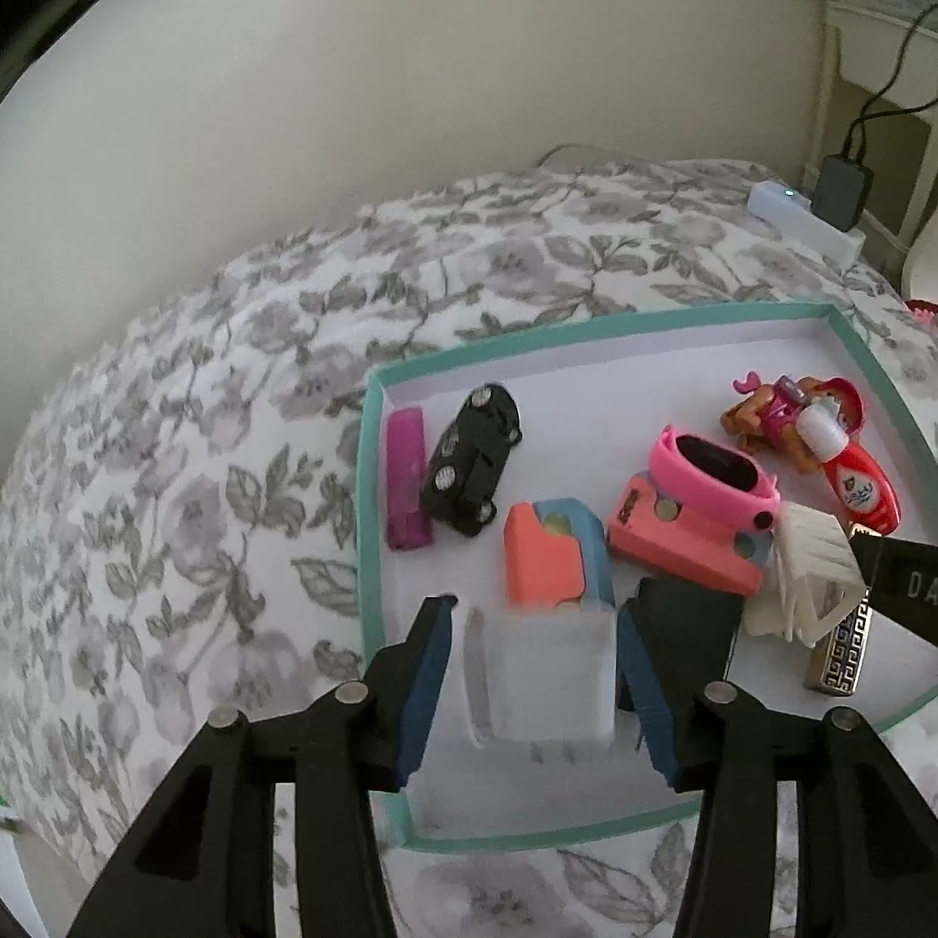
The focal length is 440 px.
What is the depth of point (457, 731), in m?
0.170
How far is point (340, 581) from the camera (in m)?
0.210
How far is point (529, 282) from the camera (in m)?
0.295
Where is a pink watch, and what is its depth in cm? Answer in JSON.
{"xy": [723, 496], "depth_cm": 16.6}
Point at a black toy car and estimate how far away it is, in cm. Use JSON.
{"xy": [470, 454], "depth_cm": 19.7}
